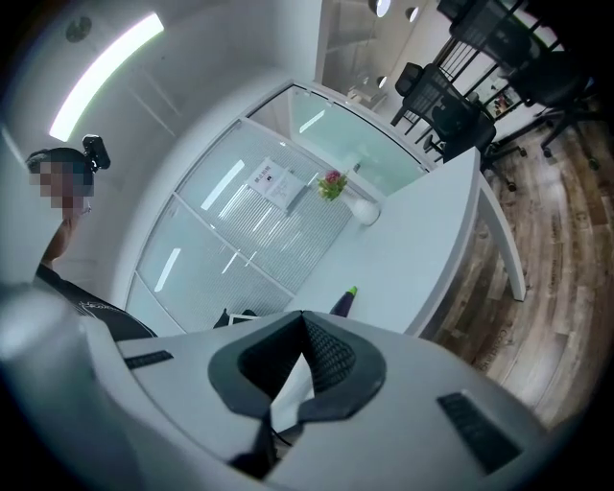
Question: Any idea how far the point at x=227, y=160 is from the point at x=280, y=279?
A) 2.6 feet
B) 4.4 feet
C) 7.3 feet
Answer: B)

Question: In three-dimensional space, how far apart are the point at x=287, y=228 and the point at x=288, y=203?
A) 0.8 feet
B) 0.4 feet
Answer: A)

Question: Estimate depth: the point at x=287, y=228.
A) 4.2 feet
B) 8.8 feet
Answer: A)

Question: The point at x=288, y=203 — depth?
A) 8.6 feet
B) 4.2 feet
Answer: B)

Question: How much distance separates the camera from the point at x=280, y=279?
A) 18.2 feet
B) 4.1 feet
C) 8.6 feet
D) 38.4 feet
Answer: B)

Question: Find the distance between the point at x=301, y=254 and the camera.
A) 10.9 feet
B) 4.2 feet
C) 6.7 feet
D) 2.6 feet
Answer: B)

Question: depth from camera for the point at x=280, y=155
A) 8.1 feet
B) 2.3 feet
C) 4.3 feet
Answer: C)

